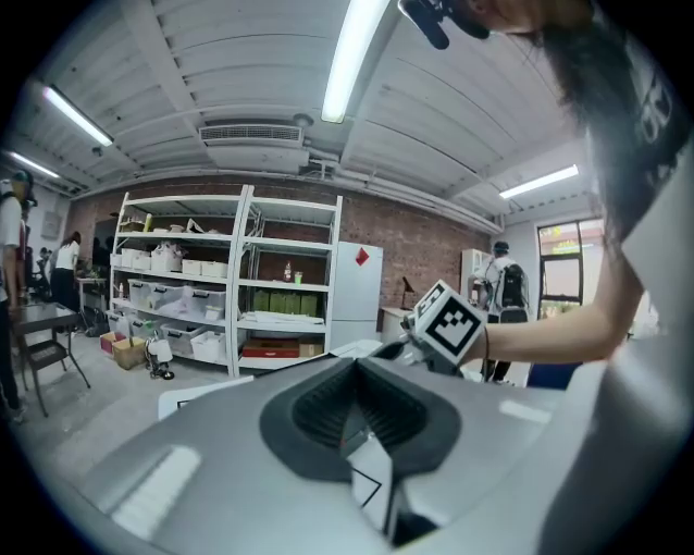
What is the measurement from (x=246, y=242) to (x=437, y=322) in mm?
1890

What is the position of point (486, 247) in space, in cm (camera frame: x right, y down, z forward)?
(340.8, -73.1, 324.9)

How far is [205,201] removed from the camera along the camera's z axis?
1.438 m

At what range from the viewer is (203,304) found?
137.2 cm

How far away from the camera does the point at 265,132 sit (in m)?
1.409

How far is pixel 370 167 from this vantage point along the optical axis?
2.312 meters

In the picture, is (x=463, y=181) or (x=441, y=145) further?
(x=463, y=181)

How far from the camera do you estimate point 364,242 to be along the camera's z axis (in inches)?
99.24

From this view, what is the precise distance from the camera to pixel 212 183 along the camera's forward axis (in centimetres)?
194.4

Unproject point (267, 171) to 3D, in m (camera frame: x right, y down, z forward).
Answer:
(-1.191, -1.572, 2.056)

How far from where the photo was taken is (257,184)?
2123mm

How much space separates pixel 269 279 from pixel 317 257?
731 millimetres

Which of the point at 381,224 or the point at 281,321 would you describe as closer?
the point at 281,321

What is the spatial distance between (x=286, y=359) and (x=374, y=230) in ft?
7.269

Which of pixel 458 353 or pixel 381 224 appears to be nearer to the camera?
pixel 458 353

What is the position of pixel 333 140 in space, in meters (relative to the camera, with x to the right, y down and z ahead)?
(-0.190, -1.837, 1.830)

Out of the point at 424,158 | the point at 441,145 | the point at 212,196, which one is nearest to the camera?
the point at 212,196

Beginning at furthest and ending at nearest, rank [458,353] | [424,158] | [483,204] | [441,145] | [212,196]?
[483,204] > [424,158] > [441,145] > [212,196] > [458,353]

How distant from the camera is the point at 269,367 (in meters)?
1.541

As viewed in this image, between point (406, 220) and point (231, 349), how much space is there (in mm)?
3117

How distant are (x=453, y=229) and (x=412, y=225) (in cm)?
104.9

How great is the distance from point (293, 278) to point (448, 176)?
2.940m

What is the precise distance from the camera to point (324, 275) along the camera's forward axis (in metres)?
2.309
